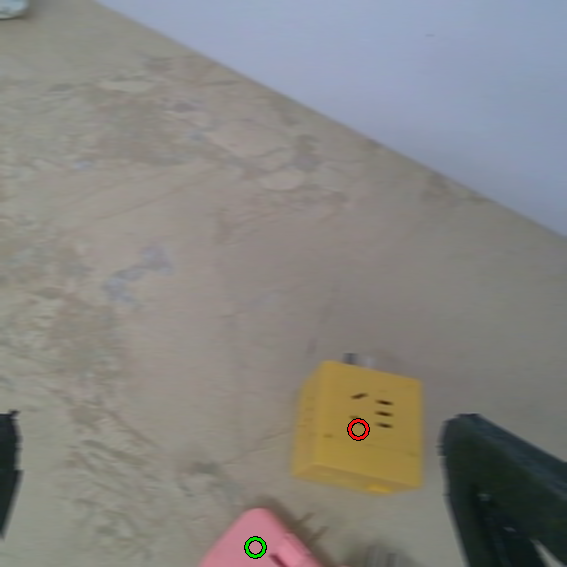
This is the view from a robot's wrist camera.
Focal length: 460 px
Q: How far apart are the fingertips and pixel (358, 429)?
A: 0.174 m.
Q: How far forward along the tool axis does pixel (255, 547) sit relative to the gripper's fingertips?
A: 0.092 m.
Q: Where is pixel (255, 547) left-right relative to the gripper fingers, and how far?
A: Right 0.015 m.
